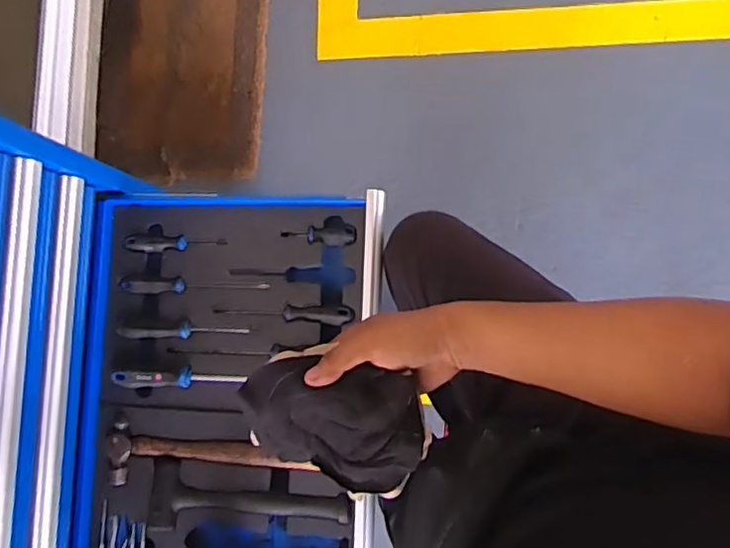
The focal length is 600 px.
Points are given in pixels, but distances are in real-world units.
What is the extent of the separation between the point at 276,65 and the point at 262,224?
85.8 cm

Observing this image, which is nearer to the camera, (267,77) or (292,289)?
(292,289)

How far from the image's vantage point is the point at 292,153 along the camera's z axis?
153.7 cm

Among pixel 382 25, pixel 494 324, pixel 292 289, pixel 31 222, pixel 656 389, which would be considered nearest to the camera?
pixel 656 389

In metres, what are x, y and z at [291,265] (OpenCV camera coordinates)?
(-0.102, -0.012, 0.838)

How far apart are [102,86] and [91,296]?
1.01 m

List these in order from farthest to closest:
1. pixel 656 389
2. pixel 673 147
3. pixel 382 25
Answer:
pixel 382 25, pixel 673 147, pixel 656 389

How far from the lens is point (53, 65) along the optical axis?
1.54 m

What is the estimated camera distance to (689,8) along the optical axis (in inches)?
55.52

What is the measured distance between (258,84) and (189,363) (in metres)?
0.94

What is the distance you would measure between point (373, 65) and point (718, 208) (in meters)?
0.89

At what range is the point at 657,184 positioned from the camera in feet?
4.54

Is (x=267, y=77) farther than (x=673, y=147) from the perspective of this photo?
Yes

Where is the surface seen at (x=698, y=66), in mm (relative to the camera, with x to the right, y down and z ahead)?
(780, -485, 1371)

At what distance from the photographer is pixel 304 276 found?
32.83 inches

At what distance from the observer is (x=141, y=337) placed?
855 mm

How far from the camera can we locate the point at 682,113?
136.8 cm

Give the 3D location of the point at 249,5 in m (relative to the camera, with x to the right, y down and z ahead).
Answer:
(-0.301, -0.701, 1.581)

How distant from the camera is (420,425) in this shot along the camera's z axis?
519 millimetres

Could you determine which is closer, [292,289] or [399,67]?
[292,289]

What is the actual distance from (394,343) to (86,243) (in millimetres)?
527

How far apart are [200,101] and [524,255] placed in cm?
90.4

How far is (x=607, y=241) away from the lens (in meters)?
1.41
